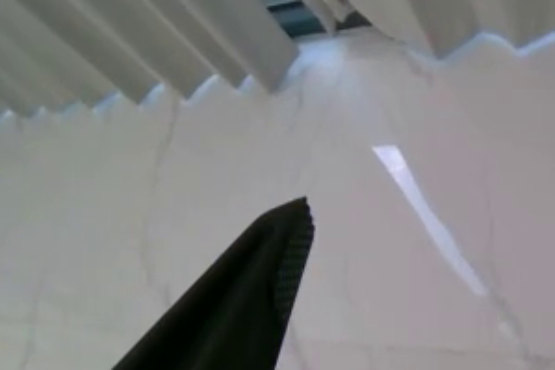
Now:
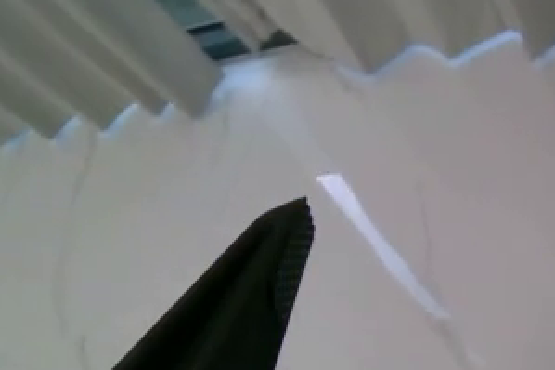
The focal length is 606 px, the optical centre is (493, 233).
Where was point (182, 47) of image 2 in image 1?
[264, 24]
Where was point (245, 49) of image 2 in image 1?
[321, 28]
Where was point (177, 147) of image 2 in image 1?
[254, 118]
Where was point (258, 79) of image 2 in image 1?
[332, 57]
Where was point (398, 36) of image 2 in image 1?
[469, 24]
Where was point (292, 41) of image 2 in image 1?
[366, 23]
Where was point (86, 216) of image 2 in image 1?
[169, 178]
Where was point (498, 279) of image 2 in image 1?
[554, 262]
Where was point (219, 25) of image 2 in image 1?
[299, 3]
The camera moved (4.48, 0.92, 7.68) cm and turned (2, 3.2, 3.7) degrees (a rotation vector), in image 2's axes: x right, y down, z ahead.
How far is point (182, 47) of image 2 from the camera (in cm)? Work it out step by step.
Match in image 1: (264, 24)
Lens distortion: small
Corrected for the turn = (264, 24) rotated by (-2, -3.2, -3.7) degrees = (215, 59)
Parallax in x = 215 - 182 = 33 px
Pixels from centre = 215 - 493 = -278 px
Depth = (focal length * move right - pixels from centre * move ahead) / parallax = (606 * 4.48 - (-278) * 7.68) / 33 = (2714.88 - (-2135.04)) / 33 = 4849.92 / 33 = 147.0 cm
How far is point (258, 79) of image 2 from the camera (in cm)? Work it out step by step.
Match in image 1: (332, 57)
Lens distortion: small
Corrected for the turn = (332, 57) rotated by (-2, -3.2, -3.7) degrees = (286, 89)
Parallax in x = 286 - 258 = 28 px
Pixels from centre = 286 - 493 = -207 px
Depth = (focal length * move right - pixels from centre * move ahead) / parallax = (606 * 4.48 - (-207) * 7.68) / 28 = (2714.88 - (-1589.76)) / 28 = 4304.64 / 28 = 153.7 cm
